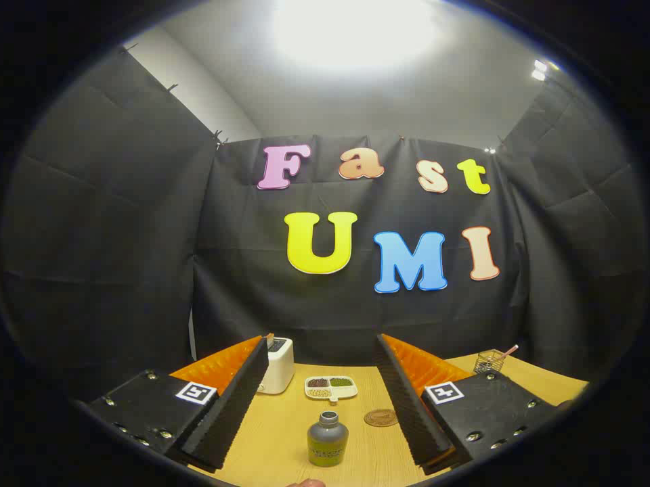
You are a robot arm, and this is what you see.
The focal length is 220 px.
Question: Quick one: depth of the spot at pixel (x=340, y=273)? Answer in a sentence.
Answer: The spot at pixel (x=340, y=273) is at a depth of 35.3 inches.

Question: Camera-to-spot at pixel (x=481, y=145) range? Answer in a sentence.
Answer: The depth of the spot at pixel (x=481, y=145) is 68.7 inches.

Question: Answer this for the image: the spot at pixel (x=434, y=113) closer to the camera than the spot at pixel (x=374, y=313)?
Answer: no

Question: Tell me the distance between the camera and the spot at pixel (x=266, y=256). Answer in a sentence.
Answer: The z-distance from the camera to the spot at pixel (x=266, y=256) is 35.9 inches.

